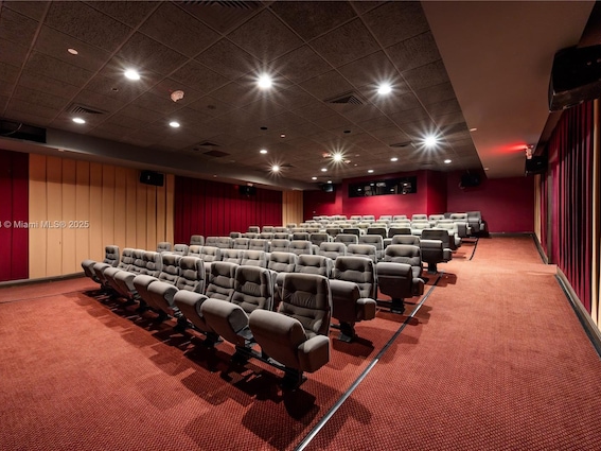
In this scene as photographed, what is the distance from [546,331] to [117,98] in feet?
23.6

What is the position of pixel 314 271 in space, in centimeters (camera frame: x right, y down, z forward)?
(17, 57, 353)

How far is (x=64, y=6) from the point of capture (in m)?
2.82

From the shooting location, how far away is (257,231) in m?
10.5

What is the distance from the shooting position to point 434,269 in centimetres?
601

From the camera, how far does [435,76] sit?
442 centimetres

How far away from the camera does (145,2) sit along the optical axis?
2.80m

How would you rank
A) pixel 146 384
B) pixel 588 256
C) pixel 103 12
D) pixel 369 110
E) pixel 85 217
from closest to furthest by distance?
1. pixel 146 384
2. pixel 103 12
3. pixel 588 256
4. pixel 369 110
5. pixel 85 217

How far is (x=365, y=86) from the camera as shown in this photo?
15.3 feet

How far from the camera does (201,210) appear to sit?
11.6 m

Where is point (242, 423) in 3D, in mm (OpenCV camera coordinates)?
(-412, 1390, 1955)

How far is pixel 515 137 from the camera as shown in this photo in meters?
6.11

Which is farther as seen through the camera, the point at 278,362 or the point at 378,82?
the point at 378,82

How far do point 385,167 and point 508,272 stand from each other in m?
6.97

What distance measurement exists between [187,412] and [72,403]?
980 mm

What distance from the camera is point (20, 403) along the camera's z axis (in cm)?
220

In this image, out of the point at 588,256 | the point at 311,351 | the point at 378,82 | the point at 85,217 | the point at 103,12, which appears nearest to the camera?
the point at 311,351

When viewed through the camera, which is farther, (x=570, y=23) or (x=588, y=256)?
(x=588, y=256)

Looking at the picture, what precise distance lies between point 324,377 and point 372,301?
0.88m

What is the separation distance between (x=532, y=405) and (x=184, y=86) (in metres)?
5.60

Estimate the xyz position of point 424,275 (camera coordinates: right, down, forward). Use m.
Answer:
(2.56, 1.03, 5.89)

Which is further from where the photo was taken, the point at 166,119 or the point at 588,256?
the point at 166,119

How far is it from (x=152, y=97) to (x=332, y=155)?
597 centimetres
